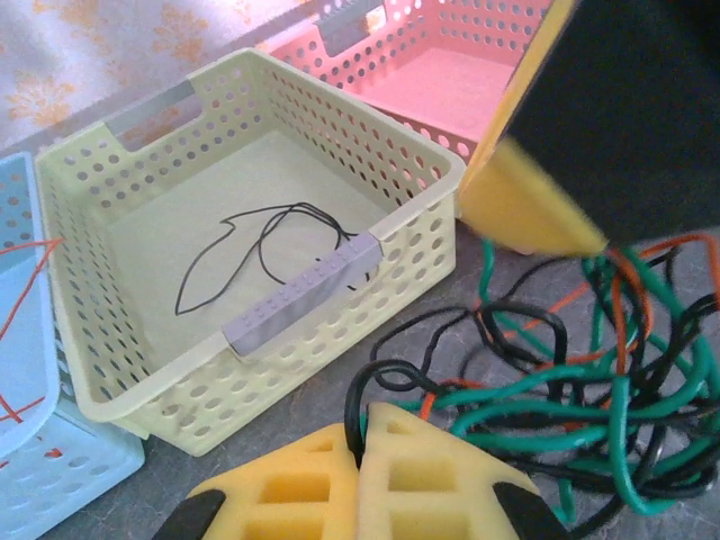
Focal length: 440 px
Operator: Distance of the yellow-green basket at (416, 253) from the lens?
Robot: 9.6 inches.
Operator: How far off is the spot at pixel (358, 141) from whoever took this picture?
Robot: 12.5 inches.
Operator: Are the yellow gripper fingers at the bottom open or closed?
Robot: Closed, or nearly so
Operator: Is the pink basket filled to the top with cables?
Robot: No
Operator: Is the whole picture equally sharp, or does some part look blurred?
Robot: The yellow and black object at upper right is blurred
